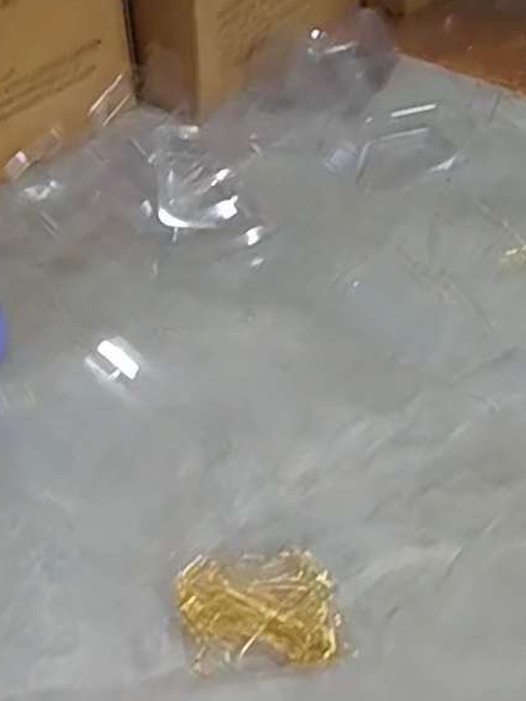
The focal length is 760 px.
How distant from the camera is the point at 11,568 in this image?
0.39m

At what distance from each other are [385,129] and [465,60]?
178mm

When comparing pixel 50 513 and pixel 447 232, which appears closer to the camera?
pixel 50 513

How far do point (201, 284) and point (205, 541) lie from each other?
7.31 inches

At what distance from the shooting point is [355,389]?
472mm

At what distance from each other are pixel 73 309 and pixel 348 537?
228 mm

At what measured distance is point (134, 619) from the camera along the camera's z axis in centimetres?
37.7

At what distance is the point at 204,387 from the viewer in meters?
0.47

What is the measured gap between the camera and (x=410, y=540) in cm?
41.1

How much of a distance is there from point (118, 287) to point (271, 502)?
0.19 m

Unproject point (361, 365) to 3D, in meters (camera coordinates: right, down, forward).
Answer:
(0.058, 0.007, 0.484)

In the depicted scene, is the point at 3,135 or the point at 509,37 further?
the point at 509,37

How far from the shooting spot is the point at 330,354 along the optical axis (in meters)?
0.49

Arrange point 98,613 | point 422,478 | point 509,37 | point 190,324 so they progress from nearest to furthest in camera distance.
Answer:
point 98,613 < point 422,478 < point 190,324 < point 509,37

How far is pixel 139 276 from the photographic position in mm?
526

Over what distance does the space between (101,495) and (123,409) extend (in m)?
0.06

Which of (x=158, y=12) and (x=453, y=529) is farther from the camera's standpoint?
(x=158, y=12)

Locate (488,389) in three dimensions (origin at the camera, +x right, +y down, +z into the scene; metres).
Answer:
(0.128, 0.020, 0.475)

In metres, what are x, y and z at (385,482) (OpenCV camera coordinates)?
(0.062, 0.068, 0.432)

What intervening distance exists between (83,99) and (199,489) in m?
0.36

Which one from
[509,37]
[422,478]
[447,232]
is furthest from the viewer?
[509,37]

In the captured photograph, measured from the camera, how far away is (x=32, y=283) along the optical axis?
0.52m

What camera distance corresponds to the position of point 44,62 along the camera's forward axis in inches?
22.00
